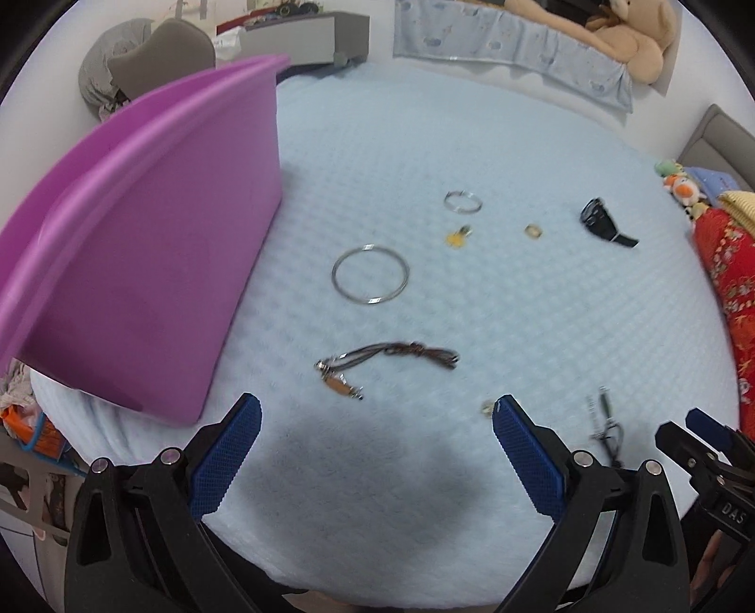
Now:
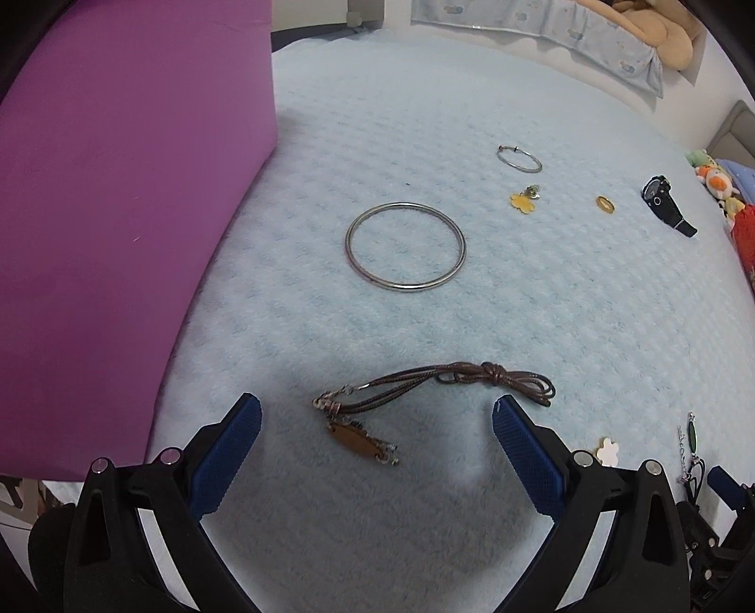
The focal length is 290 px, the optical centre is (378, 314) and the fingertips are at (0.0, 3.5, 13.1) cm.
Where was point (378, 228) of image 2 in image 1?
[353, 264]
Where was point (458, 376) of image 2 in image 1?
[397, 350]
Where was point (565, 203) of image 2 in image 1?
[495, 235]
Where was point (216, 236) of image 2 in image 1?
[246, 269]
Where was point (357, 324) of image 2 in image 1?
[340, 323]
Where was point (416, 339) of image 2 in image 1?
[374, 330]
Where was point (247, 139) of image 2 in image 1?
[263, 202]
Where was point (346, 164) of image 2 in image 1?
[331, 216]
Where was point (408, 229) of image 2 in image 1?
[371, 264]
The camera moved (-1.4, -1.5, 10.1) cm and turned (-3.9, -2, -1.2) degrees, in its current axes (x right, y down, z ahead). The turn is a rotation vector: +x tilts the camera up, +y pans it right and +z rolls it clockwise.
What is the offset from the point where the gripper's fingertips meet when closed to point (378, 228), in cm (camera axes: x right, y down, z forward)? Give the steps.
Same point in image 1: (353, 264)
Lens distortion: too large to triangulate
Estimated depth ≈ 17.3 cm
Right of the camera ≈ 0.0 cm
Down from the camera ≈ -5.3 cm
Offset = (right, down, depth) - fingertips = (0.0, -5.3, 17.3) - (0.0, 3.5, 13.1) = (0.0, -8.8, 4.2) cm
Between the fingers? no
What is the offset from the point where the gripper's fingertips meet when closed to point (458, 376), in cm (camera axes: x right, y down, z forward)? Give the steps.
Same point in image 1: (397, 350)
Lens distortion: small
Without the rotation = (397, 350) rotated by (3.9, 2, 1.2) degrees = (406, 331)
Disparity in x = 406 - 458 = -52 px
Pixels from centre = 406 - 378 = 28 px
Depth = (focal length · move right - pixels from centre · move ahead) / disparity = (290 · (-1.4) - 28 · 10.1) / (-52) = (-406 - 282.8) / (-52) = -688.8 / (-52) = 13.2 cm
Right of the camera ≈ 3.8 cm
Down from the camera ≈ 3.0 cm
Offset = (right, down, depth) - fingertips = (3.8, 3.0, 13.2) - (0.0, 3.5, 13.1) = (3.8, -0.5, 0.1) cm
Between the fingers? maybe
